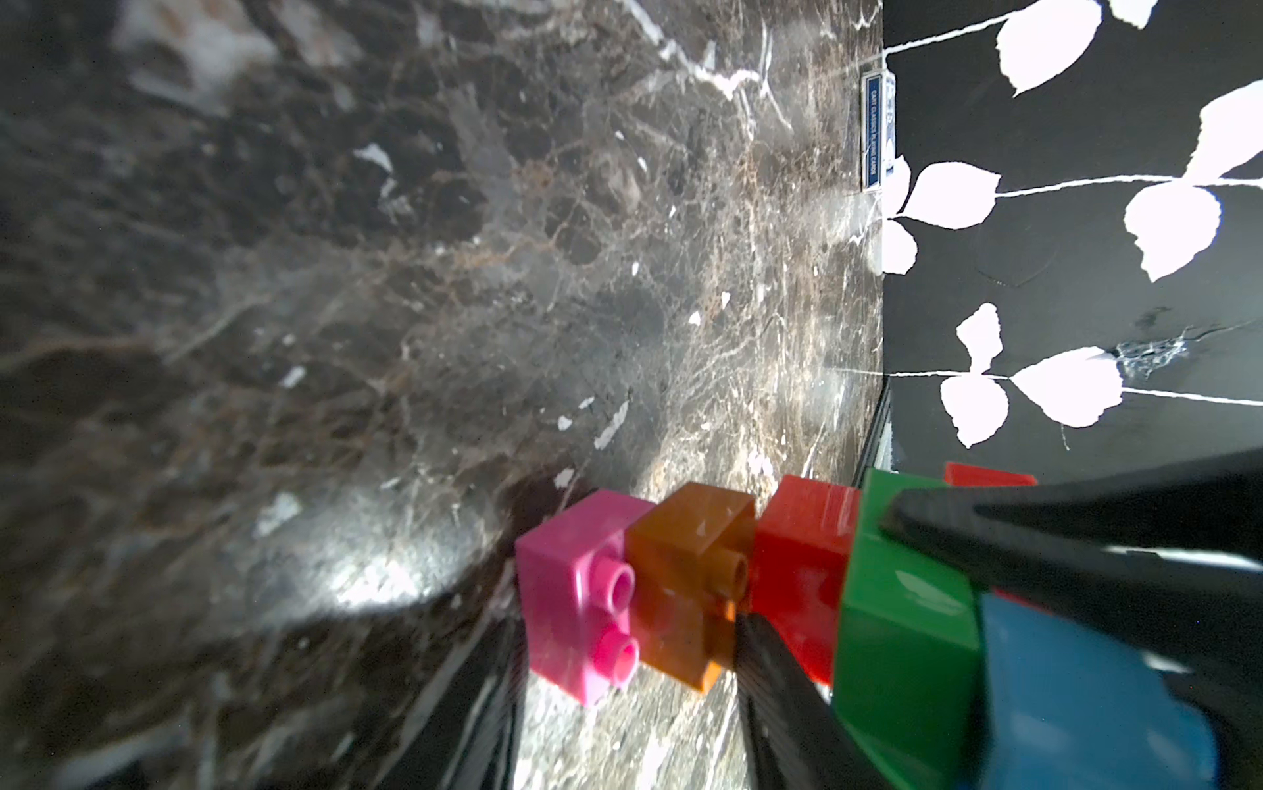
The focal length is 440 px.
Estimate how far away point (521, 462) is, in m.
0.102
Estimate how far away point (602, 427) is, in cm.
12.5
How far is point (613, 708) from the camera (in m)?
0.136
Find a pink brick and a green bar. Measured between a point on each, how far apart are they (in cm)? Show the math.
Pink brick: at (576, 580), depth ≈ 9.1 cm
Green bar: at (910, 648), depth ≈ 6.7 cm
Difference across the image ≈ 5.3 cm
Depth difference = 9.1 - 6.7 = 2.4 cm
Distance = √(difference across the image² + depth difference²) = √(5.3² + 2.4²) = 5.8 cm
